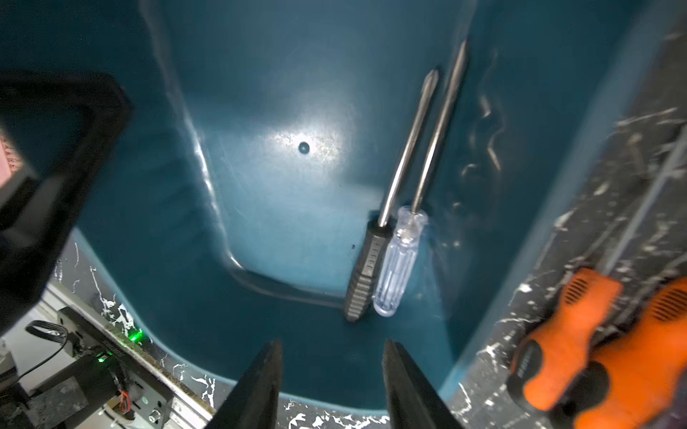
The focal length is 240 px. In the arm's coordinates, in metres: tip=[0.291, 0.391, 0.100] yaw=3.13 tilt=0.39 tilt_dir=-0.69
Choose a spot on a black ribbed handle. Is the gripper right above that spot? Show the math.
Black ribbed handle: pixel (365, 267)
Going straight down, the gripper lands at: (365, 282)
Gap right in the picture ≈ 0.000 m
Gap up in the picture ≈ 0.010 m
Picture right, in the arm's axes = (cos(yaw), sin(yaw)) = (cos(3.13), sin(3.13)) = (-1.000, 0.012)
Picture up, in the arm's axes = (-sin(yaw), cos(yaw)) = (-0.012, -1.000)
Move = gap right × picture right + gap up × picture up = 0.000 × (-1.000, 0.012) + 0.010 × (-0.012, -1.000) = (0.000, -0.010) m
Target = tip + move = (0.291, 0.391) + (0.000, -0.010) = (0.291, 0.381) m
Distance to move = √(0.000² + (-0.010)²) = 0.010 m
Lined up (within 0.02 m)? 0.010 < 0.02, so yes
